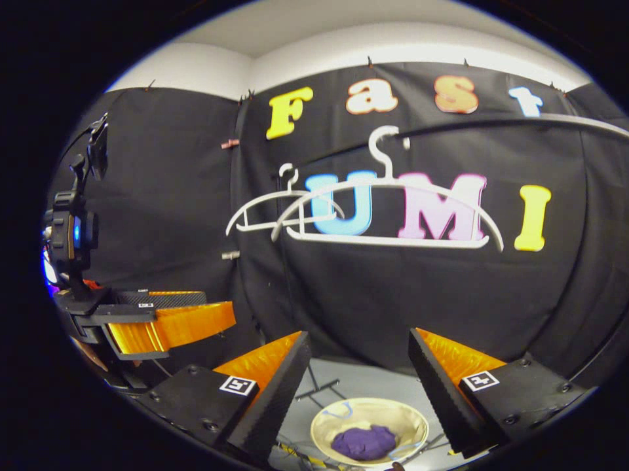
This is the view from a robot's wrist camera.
What's the range from the camera to the spot at pixel (347, 173), in inches? Round it.
=> Approximately 30 inches.
Of the spot at pixel (223, 139) and the spot at pixel (447, 218), is the latter farther from the camera? (Y/N)
=> N.
The spot at pixel (214, 150) further away than the spot at pixel (246, 371)? (Y/N)
=> Y.
Distance of the spot at pixel (324, 272) from camera < 70 inches? (Y/N)
=> Y.
What's the range from the camera to the spot at pixel (216, 179), in inches? Round it.
=> Approximately 39 inches.
